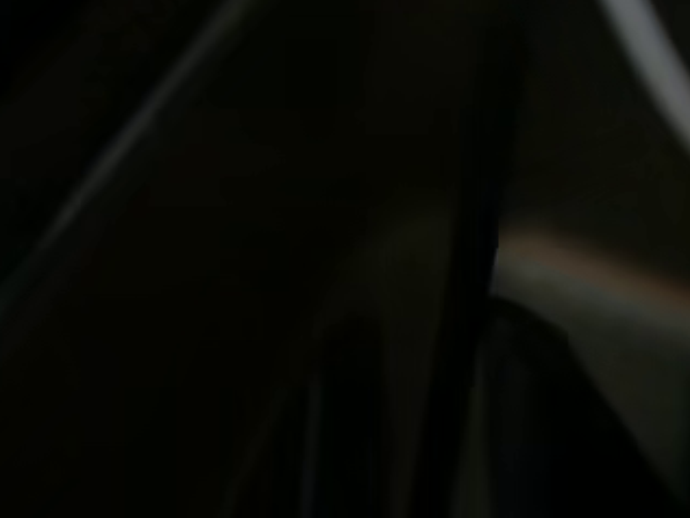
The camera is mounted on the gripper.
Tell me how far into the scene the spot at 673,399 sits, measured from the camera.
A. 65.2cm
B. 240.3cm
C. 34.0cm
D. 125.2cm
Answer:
C
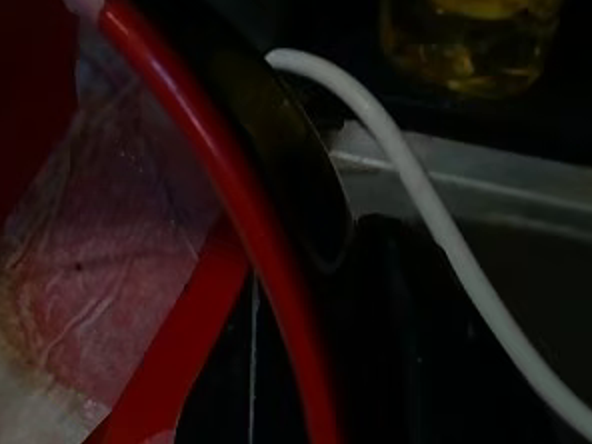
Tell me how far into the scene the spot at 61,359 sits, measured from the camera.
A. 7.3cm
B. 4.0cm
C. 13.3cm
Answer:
C
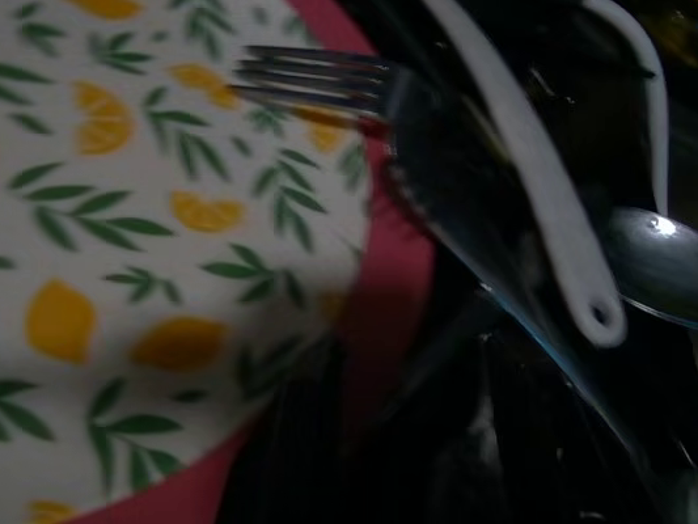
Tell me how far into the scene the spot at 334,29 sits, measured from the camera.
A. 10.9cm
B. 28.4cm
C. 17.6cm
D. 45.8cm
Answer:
C
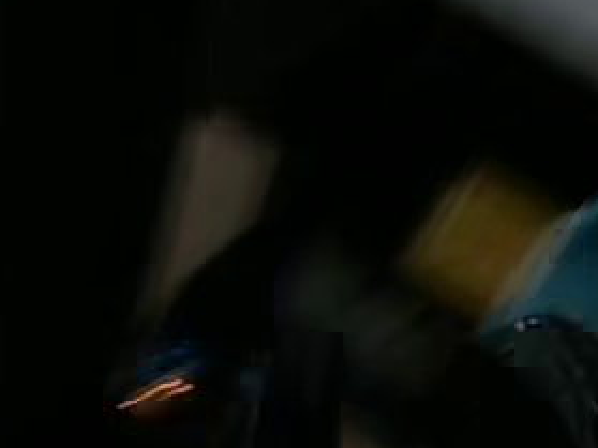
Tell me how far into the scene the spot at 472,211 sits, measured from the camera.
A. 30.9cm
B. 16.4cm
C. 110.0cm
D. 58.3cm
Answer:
D
